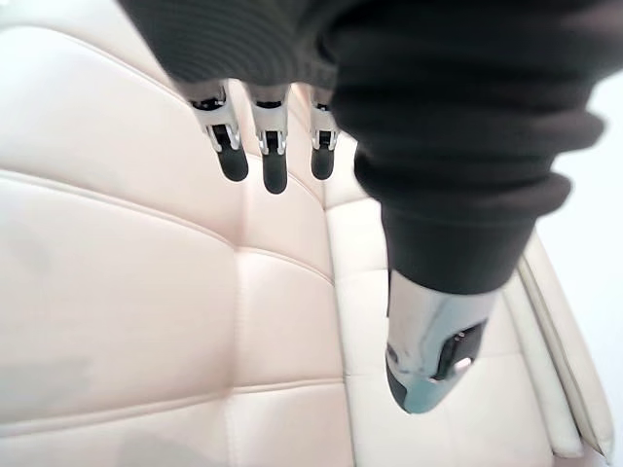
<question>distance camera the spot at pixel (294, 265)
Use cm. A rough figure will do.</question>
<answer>49 cm</answer>
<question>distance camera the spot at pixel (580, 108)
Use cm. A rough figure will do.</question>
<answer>8 cm</answer>
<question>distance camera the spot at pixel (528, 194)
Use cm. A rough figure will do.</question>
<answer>9 cm</answer>
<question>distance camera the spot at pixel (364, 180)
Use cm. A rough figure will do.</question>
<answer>10 cm</answer>
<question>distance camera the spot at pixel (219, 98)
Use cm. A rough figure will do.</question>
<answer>12 cm</answer>
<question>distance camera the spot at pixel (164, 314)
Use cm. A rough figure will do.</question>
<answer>28 cm</answer>
